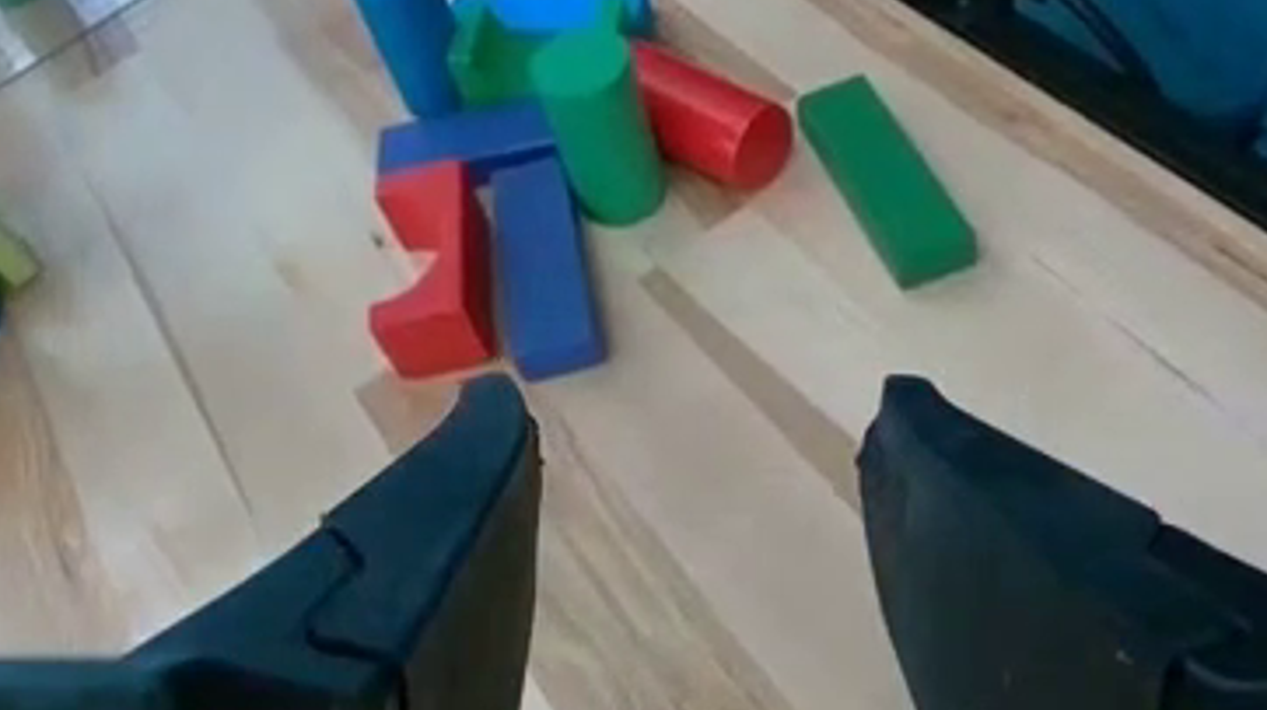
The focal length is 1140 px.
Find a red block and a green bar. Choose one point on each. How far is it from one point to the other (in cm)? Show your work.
Red block: at (435, 320), depth: about 32.5 cm
Green bar: at (918, 232), depth: about 32.1 cm
Gap across the image: about 13.9 cm
Depth gap = 32.5 - 32.1 = 0.4 cm
Total distance = sqrt(gap across the image^2 + depth gap^2) = sqrt(13.9^2 + 0.4^2) = 13.9 cm
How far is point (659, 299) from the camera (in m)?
0.344
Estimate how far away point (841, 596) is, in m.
0.276
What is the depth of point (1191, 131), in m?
0.339
